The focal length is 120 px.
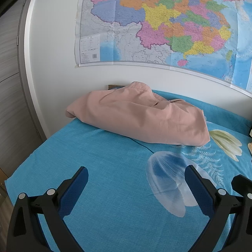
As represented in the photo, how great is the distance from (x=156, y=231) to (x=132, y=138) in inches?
8.41

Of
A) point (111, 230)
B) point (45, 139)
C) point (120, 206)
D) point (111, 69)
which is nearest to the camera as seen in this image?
point (111, 230)

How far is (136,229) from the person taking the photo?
12.6 cm

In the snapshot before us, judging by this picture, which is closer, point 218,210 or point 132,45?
point 218,210

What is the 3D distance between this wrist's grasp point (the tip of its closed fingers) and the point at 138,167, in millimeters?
105

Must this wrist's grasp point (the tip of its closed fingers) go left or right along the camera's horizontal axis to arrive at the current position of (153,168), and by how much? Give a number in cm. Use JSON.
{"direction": "right", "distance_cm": 4.4}

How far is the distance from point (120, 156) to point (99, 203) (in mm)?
109

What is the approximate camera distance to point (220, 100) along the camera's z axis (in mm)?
346

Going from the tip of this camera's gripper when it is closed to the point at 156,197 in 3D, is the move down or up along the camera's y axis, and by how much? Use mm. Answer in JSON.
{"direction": "down", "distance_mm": 77}

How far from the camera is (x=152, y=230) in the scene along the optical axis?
12.1 cm

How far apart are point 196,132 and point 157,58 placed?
1.029 ft

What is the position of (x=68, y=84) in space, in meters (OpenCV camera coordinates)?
(-0.367, -0.266, 0.660)

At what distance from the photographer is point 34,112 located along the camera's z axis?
0.975m

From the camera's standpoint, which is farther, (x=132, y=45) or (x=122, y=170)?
(x=132, y=45)

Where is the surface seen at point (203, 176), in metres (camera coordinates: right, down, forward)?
(0.157, 0.102, 0.189)

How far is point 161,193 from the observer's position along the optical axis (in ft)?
0.575

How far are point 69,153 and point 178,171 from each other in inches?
9.59

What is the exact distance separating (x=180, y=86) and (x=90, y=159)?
395 millimetres

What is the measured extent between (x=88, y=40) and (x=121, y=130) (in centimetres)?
49.3

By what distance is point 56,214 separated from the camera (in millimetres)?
44

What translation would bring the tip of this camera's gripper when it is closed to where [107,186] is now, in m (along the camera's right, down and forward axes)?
(-0.046, 0.063, 0.064)

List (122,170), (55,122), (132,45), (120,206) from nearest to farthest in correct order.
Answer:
(120,206) < (122,170) < (132,45) < (55,122)

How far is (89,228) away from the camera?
4.92 inches

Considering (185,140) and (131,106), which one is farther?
(131,106)

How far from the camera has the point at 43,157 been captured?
0.785 feet

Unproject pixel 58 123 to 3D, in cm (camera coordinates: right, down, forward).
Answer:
(-62.8, -2.9, 97.8)

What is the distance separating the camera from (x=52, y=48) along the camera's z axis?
552 mm
